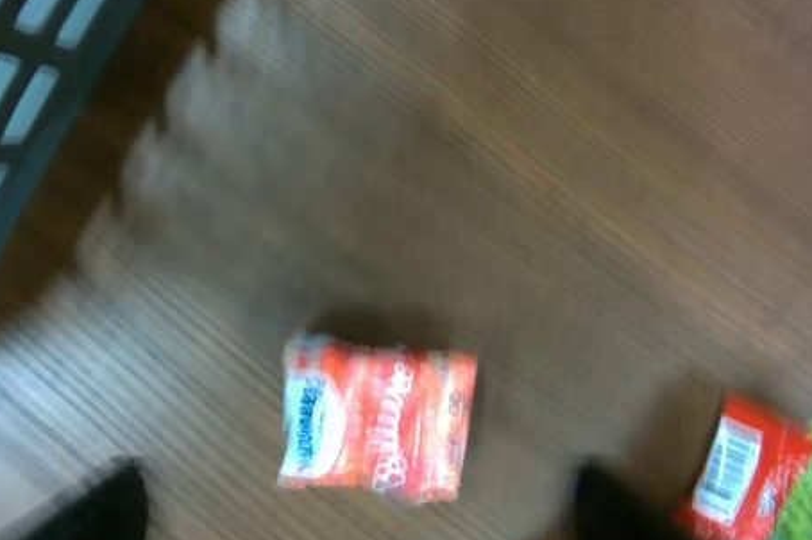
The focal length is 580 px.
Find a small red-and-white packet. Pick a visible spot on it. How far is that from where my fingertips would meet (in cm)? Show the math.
Where the fingertips would meet: at (357, 487), depth ≈ 9.5 cm
Small red-and-white packet: at (376, 403), depth ≈ 21.4 cm
Ahead = object depth − fingertip depth = 21.4 − 9.5 = 11.9 cm
Right of the fingertips ≈ 0.6 cm
Down from the fingertips ≈ 1.1 cm
Straight-line distance = √(ahead² + right² + down²) = √(11.9² + 0.6² + 1.1²) = 12.0 cm
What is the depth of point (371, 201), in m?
0.24
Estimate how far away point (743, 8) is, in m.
0.22
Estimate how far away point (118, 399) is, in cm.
25.9
